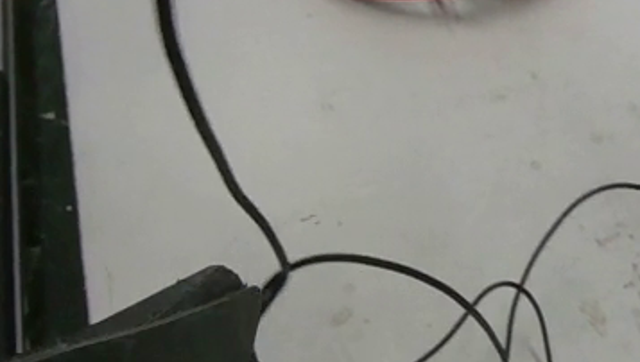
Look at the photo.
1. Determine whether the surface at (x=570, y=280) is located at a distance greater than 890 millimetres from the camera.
no
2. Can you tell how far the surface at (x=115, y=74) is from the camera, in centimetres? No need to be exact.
approximately 49 centimetres
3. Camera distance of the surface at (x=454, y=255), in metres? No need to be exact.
approximately 0.39 metres
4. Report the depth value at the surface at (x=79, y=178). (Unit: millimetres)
approximately 440 millimetres
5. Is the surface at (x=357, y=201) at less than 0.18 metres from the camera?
no
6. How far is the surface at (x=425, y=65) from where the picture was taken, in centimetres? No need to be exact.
approximately 49 centimetres
